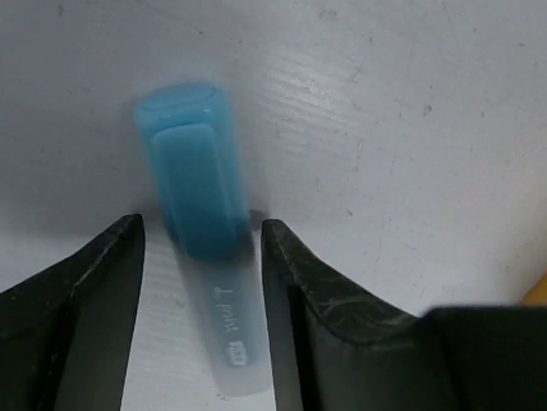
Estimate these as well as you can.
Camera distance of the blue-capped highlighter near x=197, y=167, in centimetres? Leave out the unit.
12.2

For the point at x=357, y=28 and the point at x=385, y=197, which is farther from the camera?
point at x=385, y=197

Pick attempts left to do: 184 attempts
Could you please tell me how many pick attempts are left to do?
There are 184 pick attempts left to do.

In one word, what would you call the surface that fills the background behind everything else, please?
Table

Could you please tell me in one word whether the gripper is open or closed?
Open

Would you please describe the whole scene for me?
Two black gripper fingers reach in from the bottom of the view, on either side of a pen-like object with a blue cap and a translucent pale body. It lies on a scuffed, pale grey or white surface. A bit of something yellow-orange shows at the right edge.

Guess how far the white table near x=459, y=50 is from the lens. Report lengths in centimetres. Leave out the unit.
13.4

